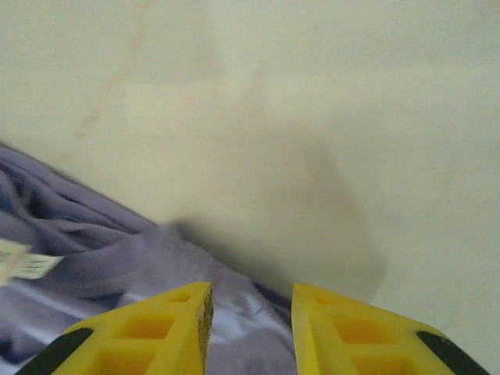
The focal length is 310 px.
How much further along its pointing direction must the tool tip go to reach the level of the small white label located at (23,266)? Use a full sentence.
Counting only the direction the gripper points, the small white label located at (23,266) is ahead of the jaw tips by 0.034m.

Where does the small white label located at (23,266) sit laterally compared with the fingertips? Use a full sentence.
The side-to-side move that centers the gripper on the small white label located at (23,266) is 0.101m to the left.

